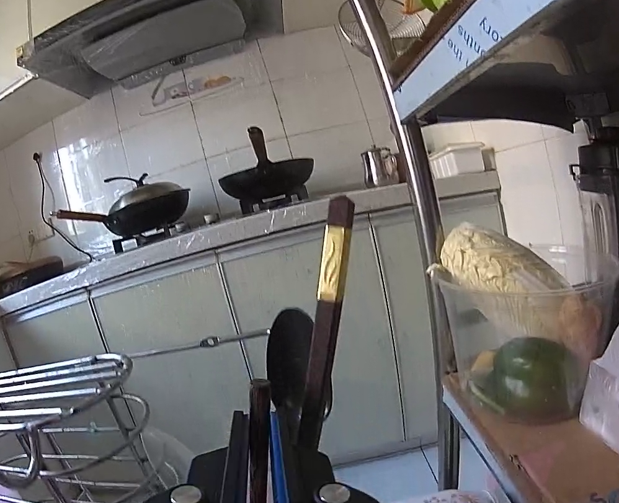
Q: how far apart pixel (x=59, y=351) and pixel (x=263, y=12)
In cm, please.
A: 138.6 centimeters.
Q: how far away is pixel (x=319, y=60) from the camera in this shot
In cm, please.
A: 144.5 centimeters.
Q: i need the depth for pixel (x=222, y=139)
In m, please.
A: 1.458 meters.
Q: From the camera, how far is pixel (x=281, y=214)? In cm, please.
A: 92.6 centimeters.
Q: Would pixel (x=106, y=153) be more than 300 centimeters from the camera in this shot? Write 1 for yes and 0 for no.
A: 0
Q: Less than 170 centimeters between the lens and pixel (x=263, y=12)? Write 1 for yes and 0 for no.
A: 1
